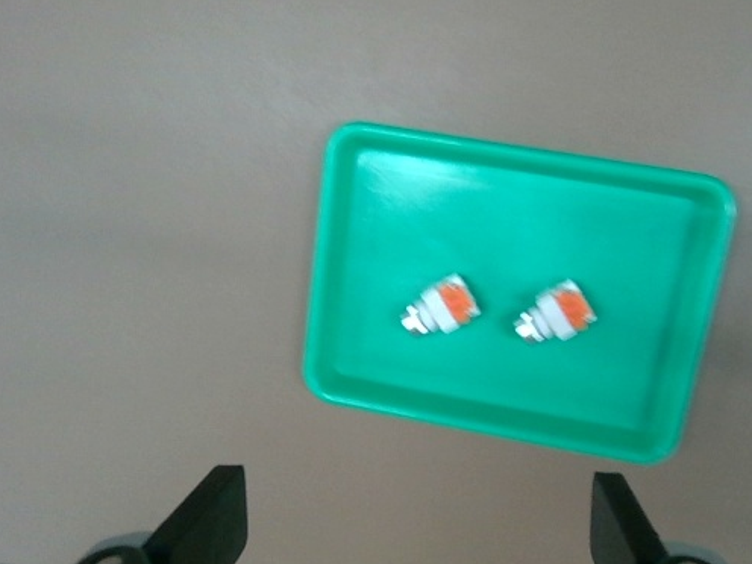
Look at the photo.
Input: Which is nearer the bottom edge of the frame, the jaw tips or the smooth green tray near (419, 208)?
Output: the jaw tips
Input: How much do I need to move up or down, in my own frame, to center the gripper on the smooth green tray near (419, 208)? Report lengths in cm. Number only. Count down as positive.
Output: -9.7
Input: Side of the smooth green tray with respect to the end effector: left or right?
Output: left
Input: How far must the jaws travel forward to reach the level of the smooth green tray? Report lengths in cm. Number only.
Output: 36.5
